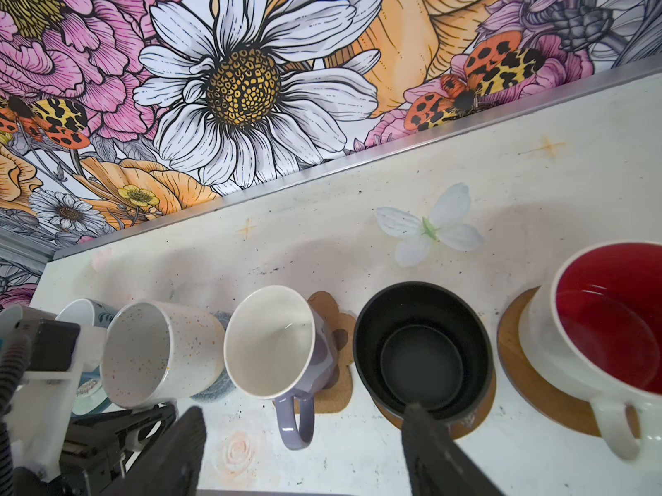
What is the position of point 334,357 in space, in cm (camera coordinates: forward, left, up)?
(27.1, -0.2, -10.2)

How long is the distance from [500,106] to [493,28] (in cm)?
9.5

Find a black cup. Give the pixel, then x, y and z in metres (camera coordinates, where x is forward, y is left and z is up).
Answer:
(421, 351), at (0.260, -0.081, -0.090)

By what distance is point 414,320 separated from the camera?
0.855 feet

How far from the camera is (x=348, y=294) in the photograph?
0.322 m

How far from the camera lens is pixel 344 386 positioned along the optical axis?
27.5 cm

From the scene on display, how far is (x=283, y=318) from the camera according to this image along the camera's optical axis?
0.961 feet

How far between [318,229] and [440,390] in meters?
0.220

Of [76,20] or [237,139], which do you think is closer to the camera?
[76,20]

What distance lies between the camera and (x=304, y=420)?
22.6 centimetres

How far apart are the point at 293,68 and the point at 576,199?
0.318 m

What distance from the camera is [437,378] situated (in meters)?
0.248

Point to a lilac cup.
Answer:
(275, 343)

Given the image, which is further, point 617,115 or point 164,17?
point 617,115

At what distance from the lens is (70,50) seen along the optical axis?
0.932 feet

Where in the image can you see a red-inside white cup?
(622, 327)

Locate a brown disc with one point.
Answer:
(477, 412)

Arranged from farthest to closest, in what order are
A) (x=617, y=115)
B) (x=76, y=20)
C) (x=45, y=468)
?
(x=617, y=115), (x=76, y=20), (x=45, y=468)

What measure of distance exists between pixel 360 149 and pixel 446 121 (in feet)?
0.395

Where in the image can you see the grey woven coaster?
[215,389]

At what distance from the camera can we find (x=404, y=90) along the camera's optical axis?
1.200ft

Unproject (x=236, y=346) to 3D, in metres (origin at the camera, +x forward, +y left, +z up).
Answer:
(0.246, 0.088, -0.086)

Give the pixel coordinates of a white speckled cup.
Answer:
(154, 351)
